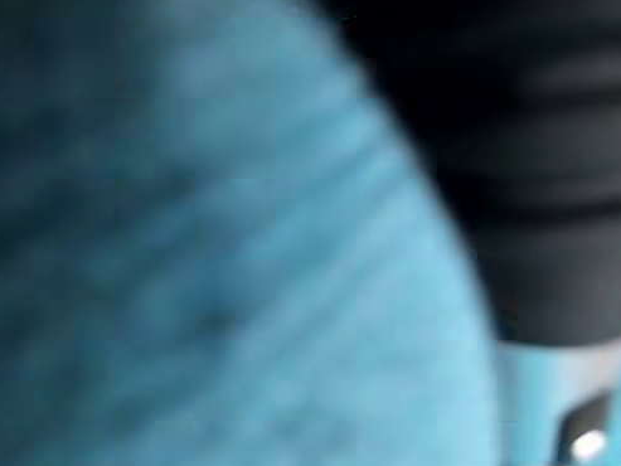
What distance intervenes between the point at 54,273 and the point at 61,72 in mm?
18

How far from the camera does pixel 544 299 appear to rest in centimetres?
8.6

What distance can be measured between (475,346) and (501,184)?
29 millimetres

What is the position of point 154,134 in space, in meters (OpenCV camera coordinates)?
(-0.015, -0.009, 0.037)

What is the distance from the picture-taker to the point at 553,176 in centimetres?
6.5

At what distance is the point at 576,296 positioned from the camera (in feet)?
0.277

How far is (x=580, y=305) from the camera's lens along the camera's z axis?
9.0cm

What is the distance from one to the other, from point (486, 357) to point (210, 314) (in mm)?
60

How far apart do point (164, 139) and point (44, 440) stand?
0.027m

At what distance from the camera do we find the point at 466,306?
0.067m

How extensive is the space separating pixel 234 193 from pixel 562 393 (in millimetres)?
99

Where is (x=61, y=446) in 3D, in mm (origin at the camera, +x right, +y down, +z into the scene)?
(-19, 16, 27)

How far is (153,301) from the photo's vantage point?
0.033 m

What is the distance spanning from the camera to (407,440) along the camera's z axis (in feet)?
0.195

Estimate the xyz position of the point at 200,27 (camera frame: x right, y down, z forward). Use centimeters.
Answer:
(-1.0, -1.9, 3.8)

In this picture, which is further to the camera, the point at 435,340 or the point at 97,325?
the point at 435,340

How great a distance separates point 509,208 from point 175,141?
5.5cm

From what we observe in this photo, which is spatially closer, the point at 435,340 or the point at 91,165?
the point at 91,165

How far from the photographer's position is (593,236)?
0.070 m

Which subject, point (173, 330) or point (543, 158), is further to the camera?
point (543, 158)

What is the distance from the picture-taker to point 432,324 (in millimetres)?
65
